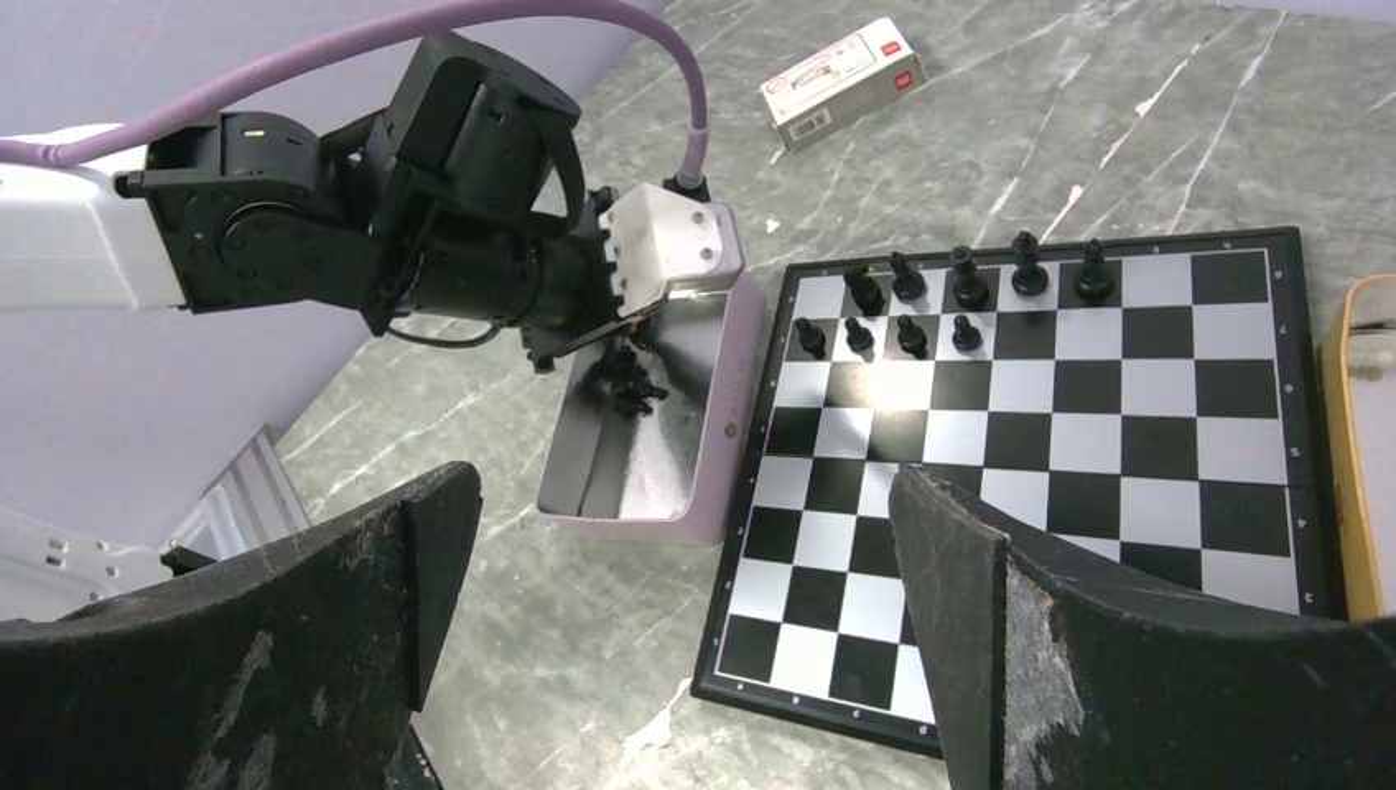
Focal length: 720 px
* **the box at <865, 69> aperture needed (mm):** 59
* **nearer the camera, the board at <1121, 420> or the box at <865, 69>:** board
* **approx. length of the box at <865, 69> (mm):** 111
